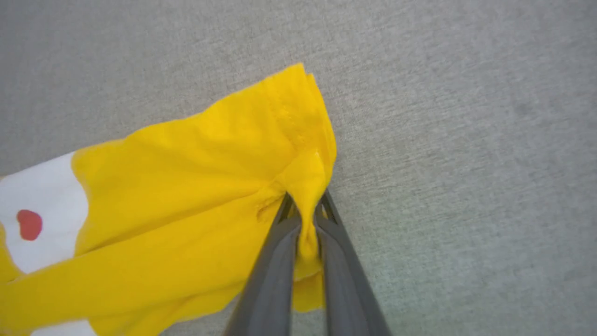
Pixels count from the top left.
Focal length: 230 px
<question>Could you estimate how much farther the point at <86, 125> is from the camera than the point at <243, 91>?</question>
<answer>24 millimeters</answer>
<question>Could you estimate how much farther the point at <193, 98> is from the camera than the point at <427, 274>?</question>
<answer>24 millimeters</answer>
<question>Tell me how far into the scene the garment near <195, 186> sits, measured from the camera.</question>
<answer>114 millimeters</answer>
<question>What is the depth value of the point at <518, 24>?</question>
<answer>101 millimeters</answer>
